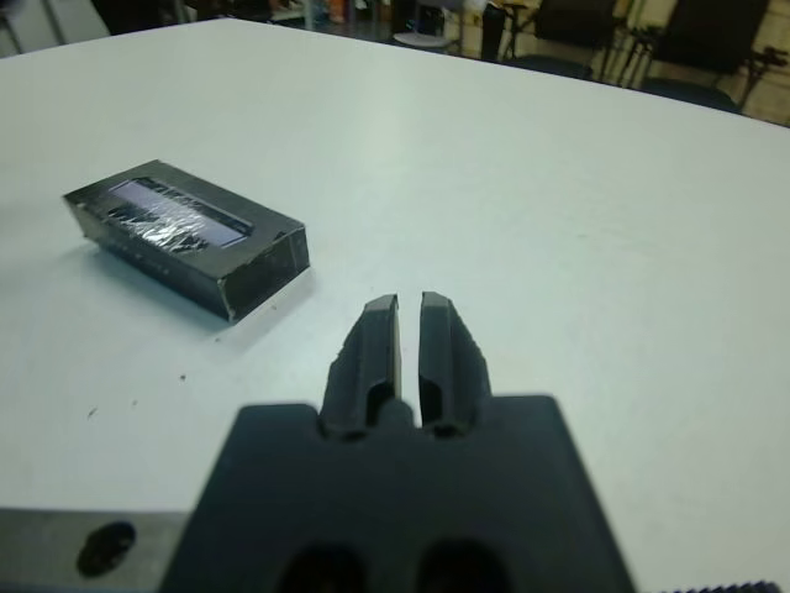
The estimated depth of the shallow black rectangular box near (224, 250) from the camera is 16.8 cm.
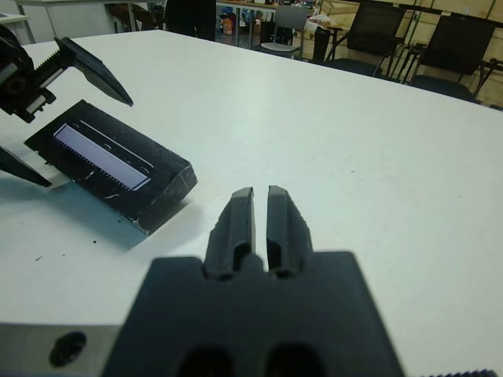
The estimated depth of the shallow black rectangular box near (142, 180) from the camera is 15.2 cm.
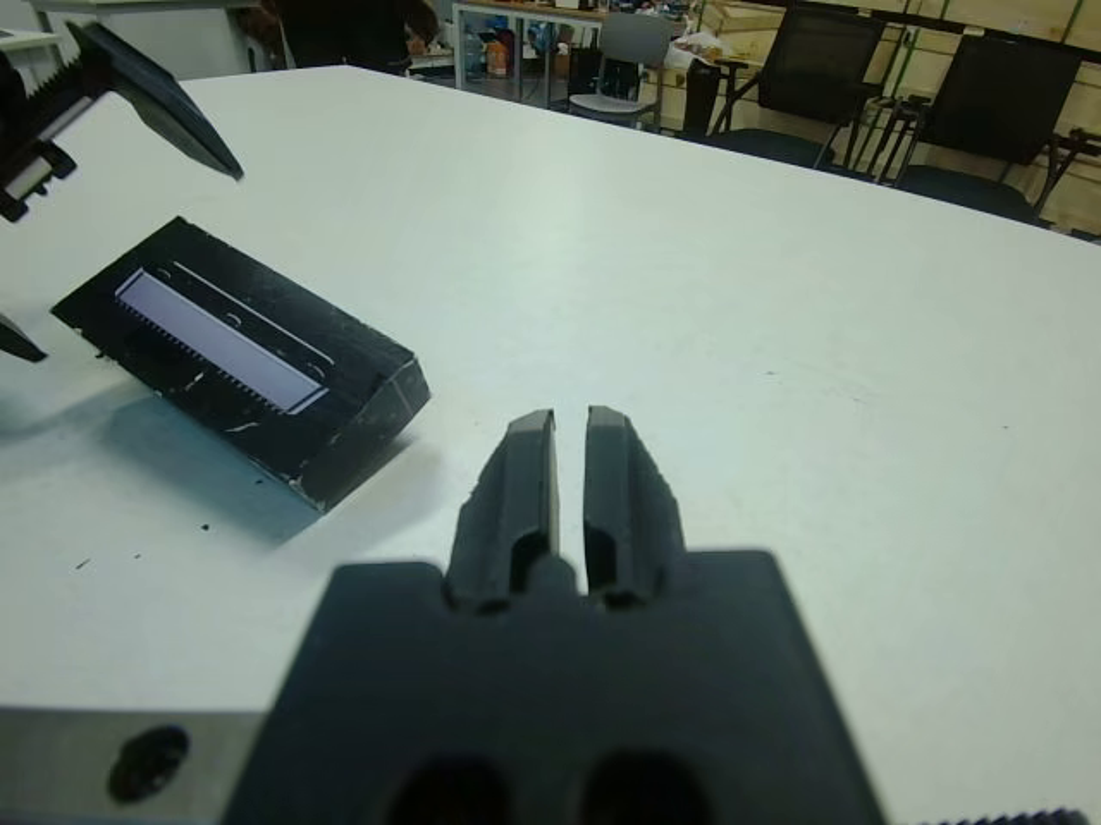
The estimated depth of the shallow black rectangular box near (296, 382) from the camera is 15.1 cm.
